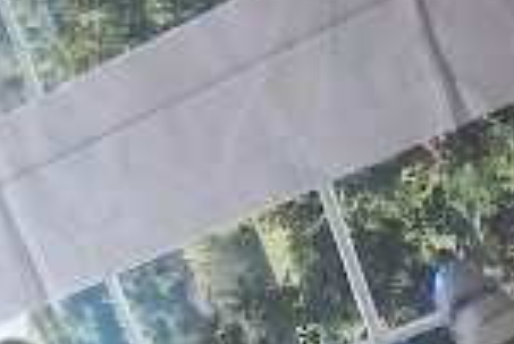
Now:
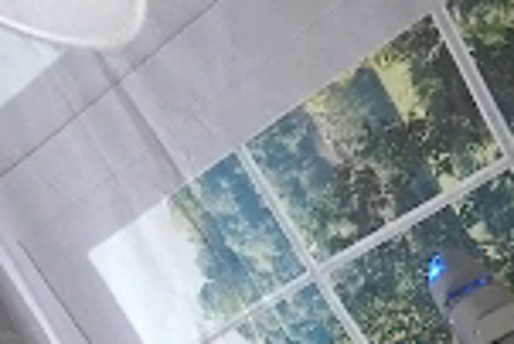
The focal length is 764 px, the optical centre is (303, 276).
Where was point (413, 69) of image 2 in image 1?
[293, 238]
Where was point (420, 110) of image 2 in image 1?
[295, 278]
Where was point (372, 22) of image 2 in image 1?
[260, 184]
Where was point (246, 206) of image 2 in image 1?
[107, 337]
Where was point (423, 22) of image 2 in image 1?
[309, 195]
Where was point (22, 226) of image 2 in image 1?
out of view
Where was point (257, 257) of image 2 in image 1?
out of view
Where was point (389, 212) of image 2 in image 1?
out of view
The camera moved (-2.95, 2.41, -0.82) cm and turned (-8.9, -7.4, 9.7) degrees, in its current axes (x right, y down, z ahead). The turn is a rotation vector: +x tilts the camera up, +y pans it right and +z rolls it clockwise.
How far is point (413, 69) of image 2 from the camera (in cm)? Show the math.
Same point in image 1: (293, 238)
Lens distortion: small, but non-square pixels can throw off triangulation
Estimated depth ≈ 60.2 cm
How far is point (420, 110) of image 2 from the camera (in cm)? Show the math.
Same point in image 1: (295, 278)
Lens distortion: small, but non-square pixels can throw off triangulation
Estimated depth ≈ 61.2 cm
